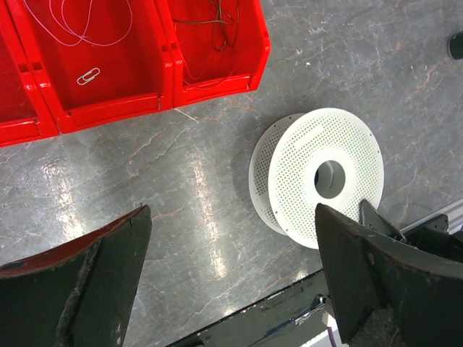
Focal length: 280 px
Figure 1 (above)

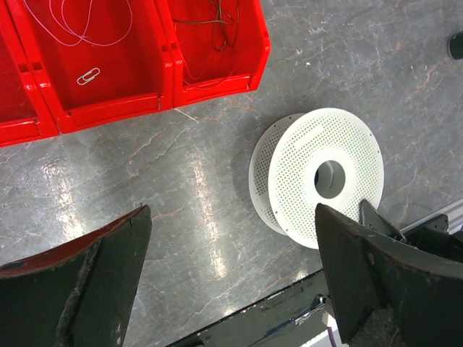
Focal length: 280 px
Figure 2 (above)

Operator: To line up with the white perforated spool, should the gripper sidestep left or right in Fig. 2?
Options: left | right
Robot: right
